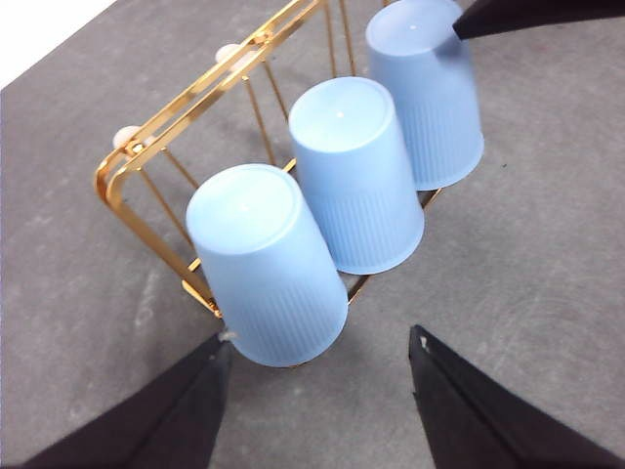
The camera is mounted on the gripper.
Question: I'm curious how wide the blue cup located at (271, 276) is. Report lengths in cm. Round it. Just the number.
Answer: 6

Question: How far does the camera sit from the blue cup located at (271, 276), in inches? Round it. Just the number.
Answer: 8

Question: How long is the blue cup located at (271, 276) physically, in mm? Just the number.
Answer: 116

